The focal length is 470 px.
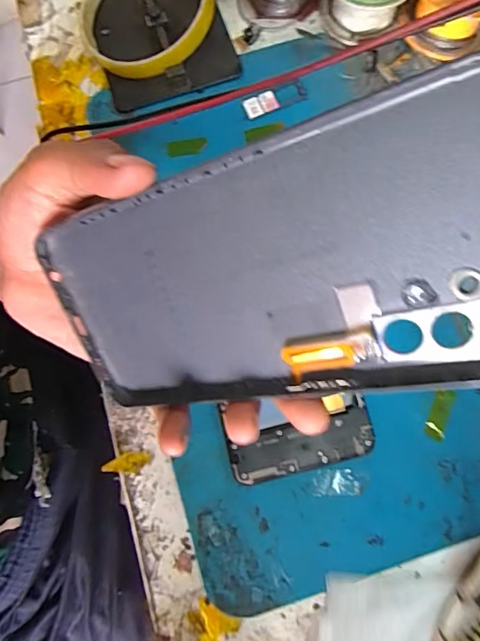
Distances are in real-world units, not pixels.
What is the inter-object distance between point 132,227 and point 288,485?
0.148 meters

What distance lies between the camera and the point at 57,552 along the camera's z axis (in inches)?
17.86

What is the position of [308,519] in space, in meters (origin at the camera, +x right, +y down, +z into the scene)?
(0.034, 0.098, 0.231)

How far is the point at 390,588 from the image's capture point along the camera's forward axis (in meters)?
0.212

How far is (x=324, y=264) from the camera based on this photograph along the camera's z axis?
0.429 ft

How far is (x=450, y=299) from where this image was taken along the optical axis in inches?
4.63

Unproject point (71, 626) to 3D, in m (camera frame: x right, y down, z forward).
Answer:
(-0.166, 0.303, 0.480)

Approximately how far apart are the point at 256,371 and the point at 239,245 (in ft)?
0.146

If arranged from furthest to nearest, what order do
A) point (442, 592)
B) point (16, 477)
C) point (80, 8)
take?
point (16, 477) → point (80, 8) → point (442, 592)

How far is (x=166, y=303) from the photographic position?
0.550 feet

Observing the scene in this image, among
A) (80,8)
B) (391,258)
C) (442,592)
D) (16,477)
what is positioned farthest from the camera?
(16,477)

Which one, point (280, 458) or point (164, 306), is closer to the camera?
point (164, 306)

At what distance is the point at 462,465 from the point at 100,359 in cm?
18.1

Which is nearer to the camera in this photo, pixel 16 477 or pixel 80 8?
pixel 80 8

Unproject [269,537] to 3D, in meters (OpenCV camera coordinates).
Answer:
(0.015, 0.106, 0.230)

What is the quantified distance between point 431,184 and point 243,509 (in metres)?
0.182

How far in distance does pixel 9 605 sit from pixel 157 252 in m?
0.431

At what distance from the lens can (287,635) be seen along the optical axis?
0.221 metres

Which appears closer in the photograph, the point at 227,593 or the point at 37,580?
the point at 227,593

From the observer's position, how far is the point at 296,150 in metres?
0.120

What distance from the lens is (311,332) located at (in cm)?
14.3

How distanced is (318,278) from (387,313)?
0.071 ft

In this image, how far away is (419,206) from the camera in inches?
4.43
